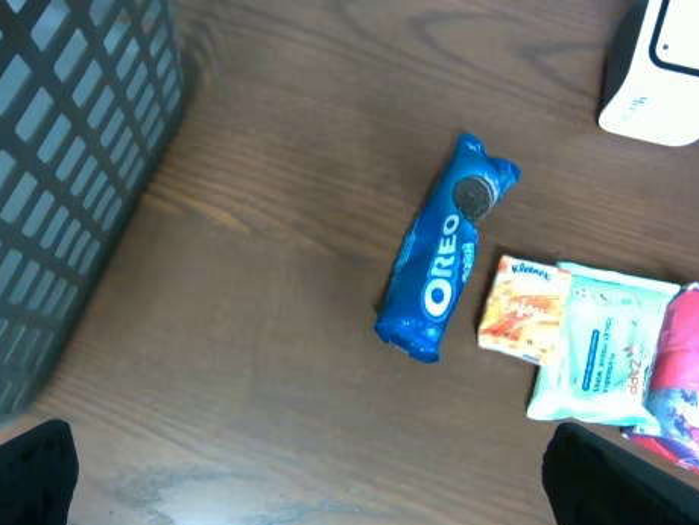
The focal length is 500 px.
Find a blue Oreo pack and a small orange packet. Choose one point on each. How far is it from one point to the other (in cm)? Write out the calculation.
Blue Oreo pack: pixel (441, 251), depth ≈ 38.3 cm
Small orange packet: pixel (517, 306), depth ≈ 37.1 cm
Difference across the image ≈ 6.8 cm
Depth difference = 38.3 - 37.1 = 1.2 cm
Total distance = sqrt(difference across the image^2 + depth difference^2) = sqrt(6.8^2 + 1.2^2) = 6.9 cm
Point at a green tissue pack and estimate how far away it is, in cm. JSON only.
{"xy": [593, 343], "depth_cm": 35.5}
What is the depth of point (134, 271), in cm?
40.8
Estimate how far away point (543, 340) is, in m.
0.36
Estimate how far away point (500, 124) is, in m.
0.45
